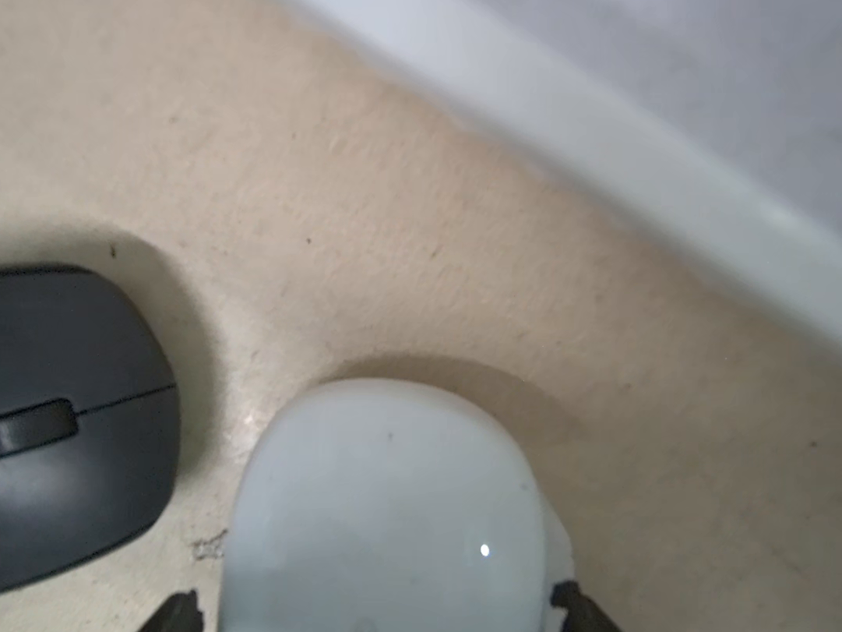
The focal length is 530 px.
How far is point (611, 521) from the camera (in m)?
0.110
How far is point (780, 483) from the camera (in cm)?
10.6
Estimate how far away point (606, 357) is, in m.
0.106
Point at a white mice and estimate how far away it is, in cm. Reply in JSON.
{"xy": [364, 610], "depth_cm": 8.1}
